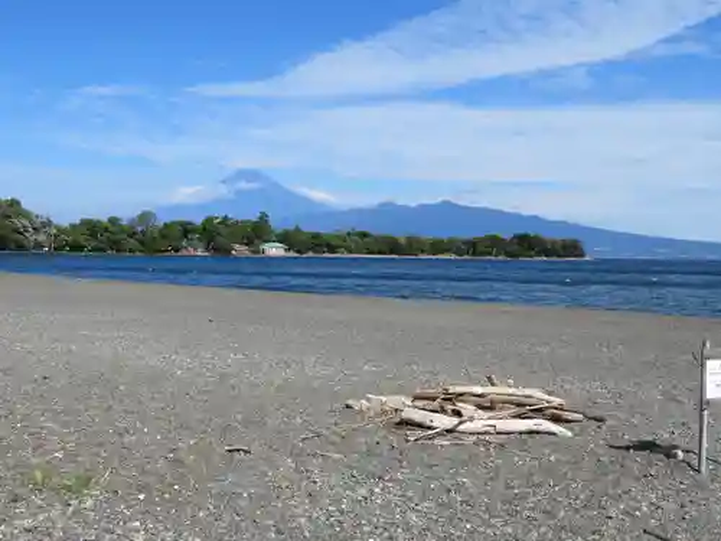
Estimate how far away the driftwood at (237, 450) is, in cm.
830.5
